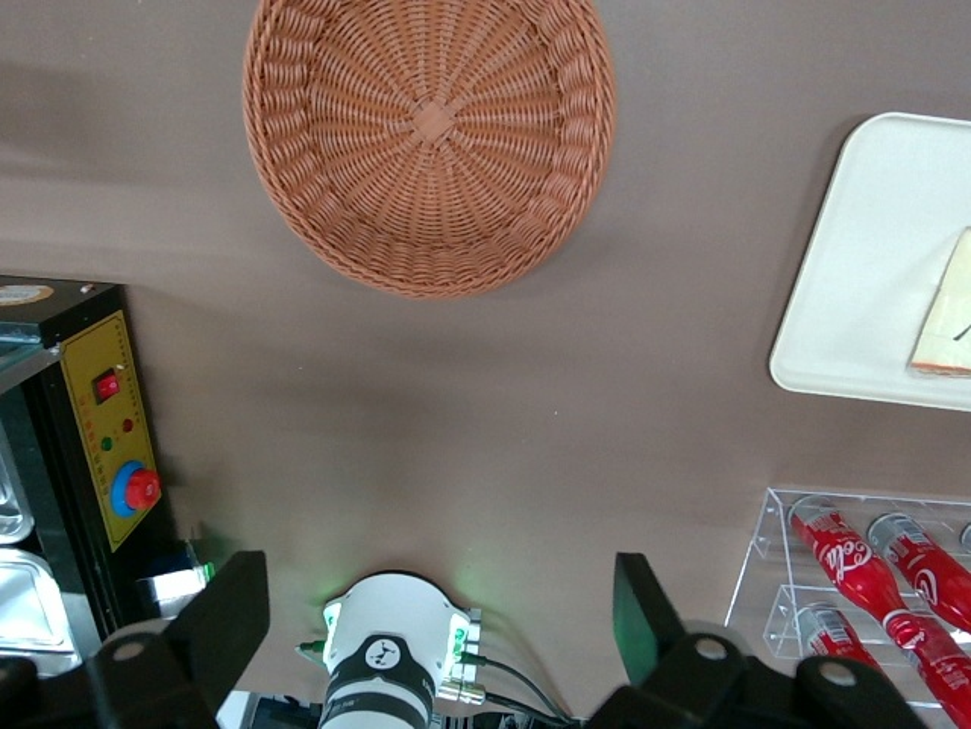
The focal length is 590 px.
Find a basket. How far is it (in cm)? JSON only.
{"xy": [430, 135], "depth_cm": 50.5}
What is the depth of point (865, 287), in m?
0.56
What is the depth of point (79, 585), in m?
0.58
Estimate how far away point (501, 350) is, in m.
0.61
